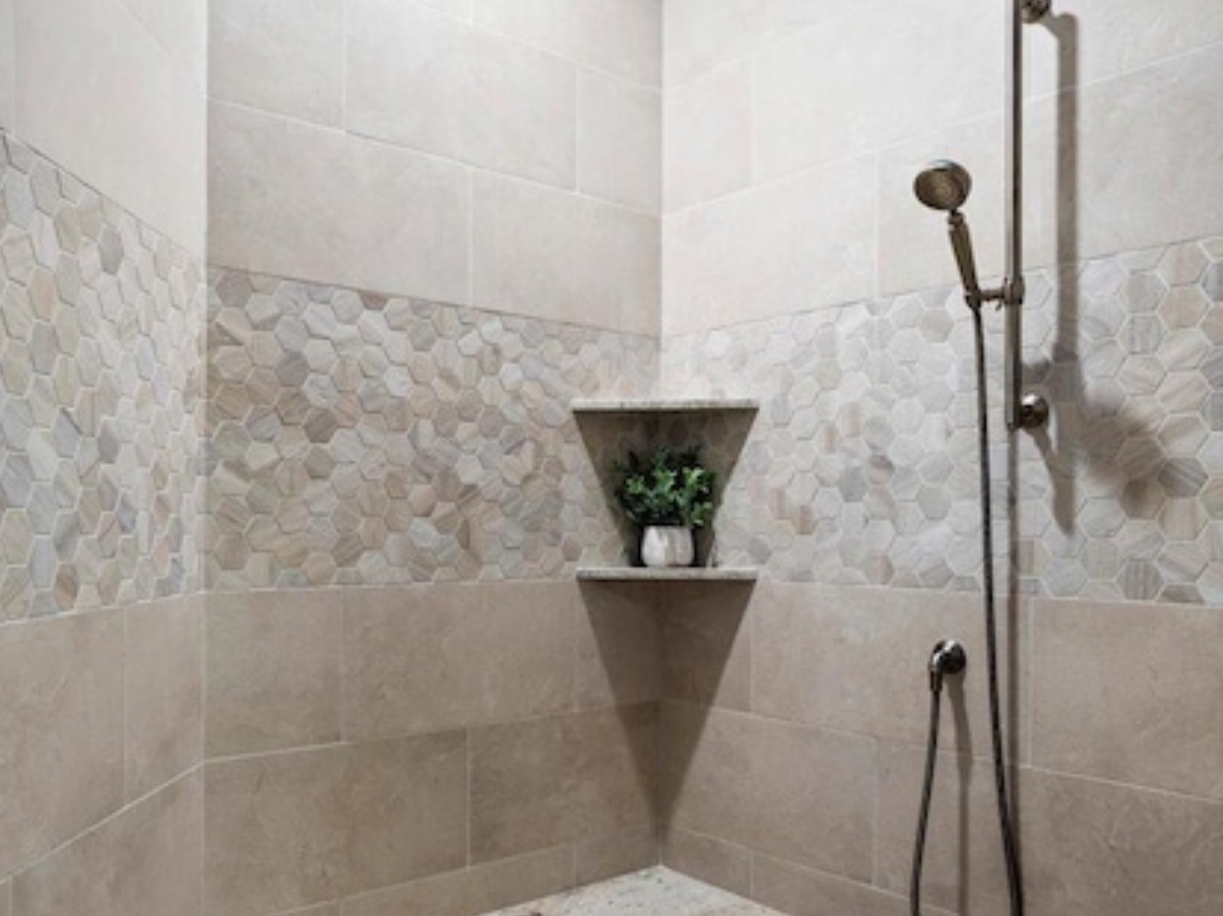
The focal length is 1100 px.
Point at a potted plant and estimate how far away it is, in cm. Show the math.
Pixel: (666, 500)
Edges: (663, 447), (669, 565)
Size in the image = √((669 − 663)² + (565 − 447)²) = 118 px
Physical size ≈ 23.6 cm
Distance = focal length × physical size / size in the image = 1100 × 23.6 / 118 = 220.0 cm
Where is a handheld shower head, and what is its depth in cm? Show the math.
Pixel: (949, 199)
Edges: (937, 161), (979, 311)
Size in the image = √((979 − 937)² + (311 − 161)²) = 156 px
Physical size ≈ 22.9 cm
Distance = focal length × physical size / size in the image = 1100 × 22.9 / 156 = 161.5 cm
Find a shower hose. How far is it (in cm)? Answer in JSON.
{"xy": [994, 707], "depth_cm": 173.7}
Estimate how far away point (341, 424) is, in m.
1.90
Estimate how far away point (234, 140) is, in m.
1.79
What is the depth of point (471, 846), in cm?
206.1
